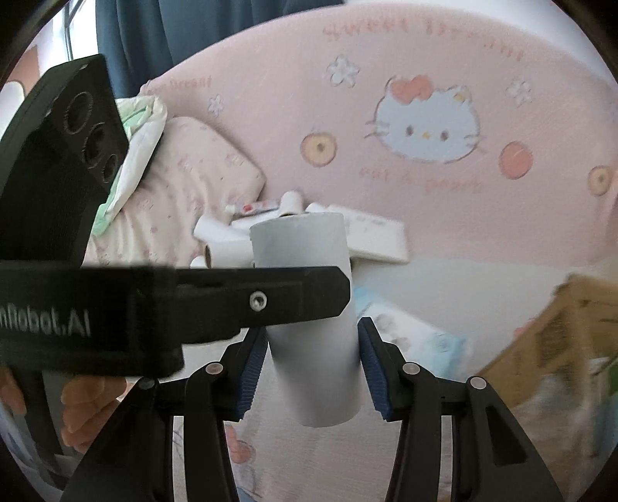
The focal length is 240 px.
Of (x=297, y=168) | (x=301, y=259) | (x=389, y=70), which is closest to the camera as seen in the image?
(x=301, y=259)

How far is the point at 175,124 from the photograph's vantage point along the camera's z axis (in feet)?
1.40

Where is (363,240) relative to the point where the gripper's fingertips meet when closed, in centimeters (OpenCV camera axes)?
(7.9, -6.3, 21.3)

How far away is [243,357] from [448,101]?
41.0 centimetres

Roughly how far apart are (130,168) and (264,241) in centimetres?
42.1

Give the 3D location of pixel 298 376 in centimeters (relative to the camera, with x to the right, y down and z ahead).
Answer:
(-0.4, 5.4, 10.0)

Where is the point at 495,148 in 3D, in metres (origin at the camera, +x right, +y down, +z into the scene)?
(0.285, -0.168, 0.249)

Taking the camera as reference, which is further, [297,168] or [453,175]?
[297,168]

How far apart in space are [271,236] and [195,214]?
38.5 cm

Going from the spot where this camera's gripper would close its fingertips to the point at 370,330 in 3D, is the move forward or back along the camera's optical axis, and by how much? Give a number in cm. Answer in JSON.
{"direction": "back", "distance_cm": 2.4}

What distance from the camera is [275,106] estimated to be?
1.269ft

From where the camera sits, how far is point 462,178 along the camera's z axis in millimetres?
301

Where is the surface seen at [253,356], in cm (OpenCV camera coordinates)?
(-2.2, 4.0, 8.9)

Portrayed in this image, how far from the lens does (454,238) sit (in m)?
0.35

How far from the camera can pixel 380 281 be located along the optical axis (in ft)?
1.17

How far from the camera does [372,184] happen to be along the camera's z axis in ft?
1.23

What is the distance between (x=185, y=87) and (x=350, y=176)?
1.511ft

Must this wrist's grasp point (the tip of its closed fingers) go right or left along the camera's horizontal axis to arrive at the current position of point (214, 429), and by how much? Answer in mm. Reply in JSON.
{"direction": "left", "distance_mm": 27}

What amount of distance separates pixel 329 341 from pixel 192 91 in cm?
60.7

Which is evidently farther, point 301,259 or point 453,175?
point 453,175

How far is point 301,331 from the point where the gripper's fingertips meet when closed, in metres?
0.03

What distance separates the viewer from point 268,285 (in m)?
0.07

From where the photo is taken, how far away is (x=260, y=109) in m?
0.40

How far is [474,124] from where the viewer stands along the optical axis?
0.835 feet

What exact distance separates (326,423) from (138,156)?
0.49 metres

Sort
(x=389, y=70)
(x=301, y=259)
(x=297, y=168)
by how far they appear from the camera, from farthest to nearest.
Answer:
(x=297, y=168), (x=389, y=70), (x=301, y=259)
